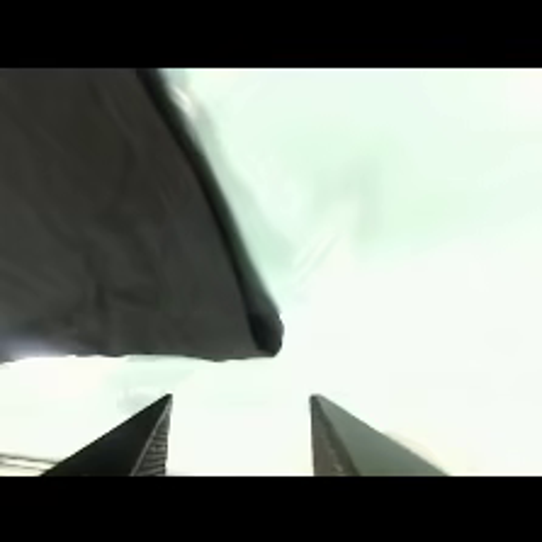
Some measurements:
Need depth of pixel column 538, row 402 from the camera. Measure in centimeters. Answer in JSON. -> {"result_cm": 19.0}
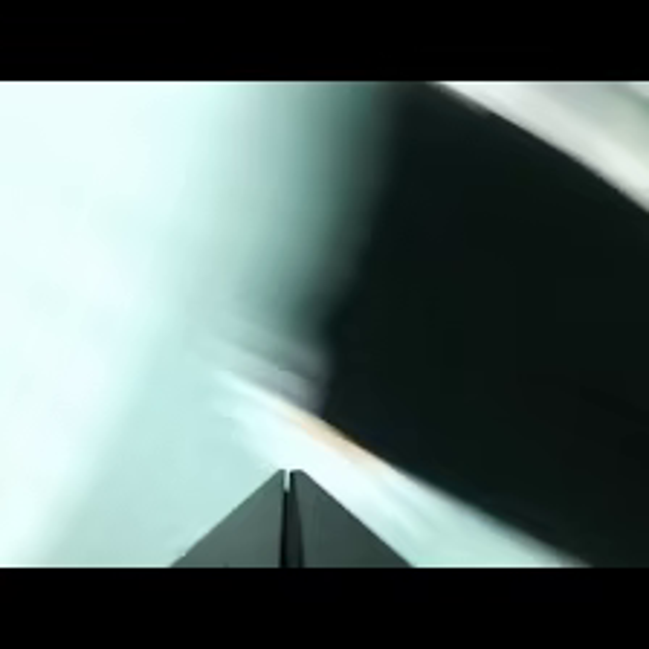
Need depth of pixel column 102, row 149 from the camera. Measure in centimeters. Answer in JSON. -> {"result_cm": 44.5}
